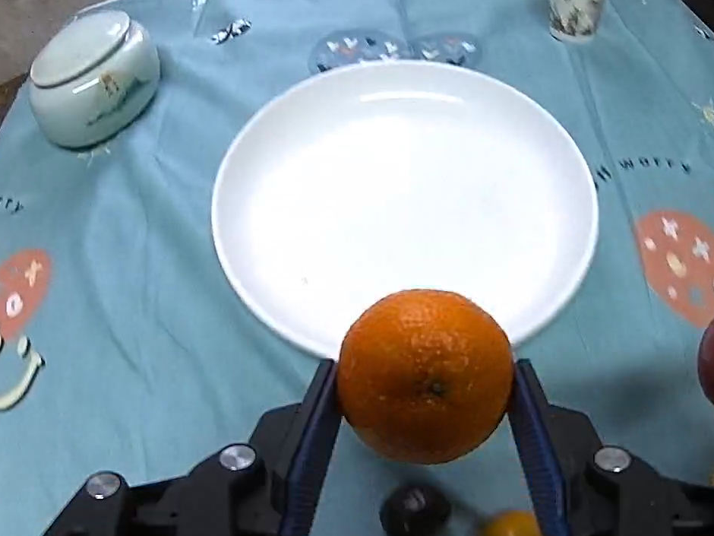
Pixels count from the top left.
What's the camera depth reading for the big white plate located at [374, 181]?
approx. 33.0 centimetres
Determine whether the orange located at [424, 359] is narrower than 8 centimetres. (Y/N)
Y
Where along the depth axis is the orange located at [424, 359], counting from the camera?
approx. 10.2 centimetres
